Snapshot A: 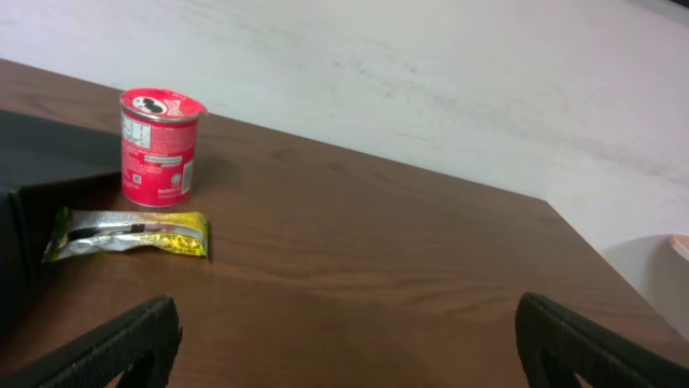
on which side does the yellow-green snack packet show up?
left

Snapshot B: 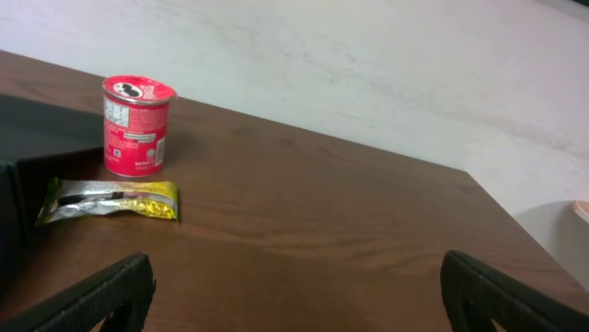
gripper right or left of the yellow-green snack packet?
right

